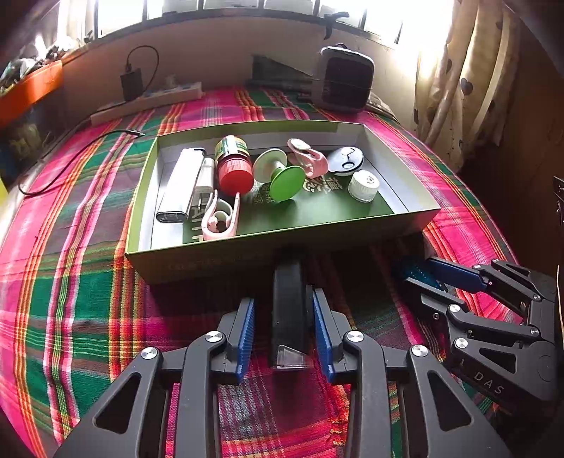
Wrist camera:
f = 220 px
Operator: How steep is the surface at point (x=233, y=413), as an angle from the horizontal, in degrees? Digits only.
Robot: 0
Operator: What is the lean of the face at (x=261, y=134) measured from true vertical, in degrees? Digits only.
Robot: 11
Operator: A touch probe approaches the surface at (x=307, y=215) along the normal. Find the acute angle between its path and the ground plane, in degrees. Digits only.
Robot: 89
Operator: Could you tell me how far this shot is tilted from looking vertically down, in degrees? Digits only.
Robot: 40
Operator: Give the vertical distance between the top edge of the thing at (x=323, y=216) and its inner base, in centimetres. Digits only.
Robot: 3.5
